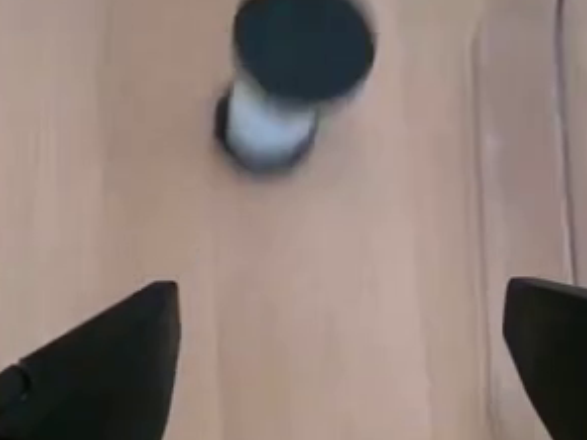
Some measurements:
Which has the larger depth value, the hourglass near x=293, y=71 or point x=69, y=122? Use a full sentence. Of the pair the hourglass near x=293, y=71 and point x=69, y=122, the one farther out is point x=69, y=122.
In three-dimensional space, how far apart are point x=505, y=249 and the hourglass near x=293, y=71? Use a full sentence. A straight line from point x=505, y=249 to the hourglass near x=293, y=71 would be 159 mm long.
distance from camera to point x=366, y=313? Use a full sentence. The distance between the camera and point x=366, y=313 comes out to 298 mm.
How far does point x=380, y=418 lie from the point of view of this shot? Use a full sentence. From where the picture was taken, point x=380, y=418 is about 292 mm away.
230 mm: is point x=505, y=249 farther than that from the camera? yes
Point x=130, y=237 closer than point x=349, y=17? no
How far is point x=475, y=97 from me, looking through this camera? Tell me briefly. The z-distance from the camera to point x=475, y=97 is 322 mm.
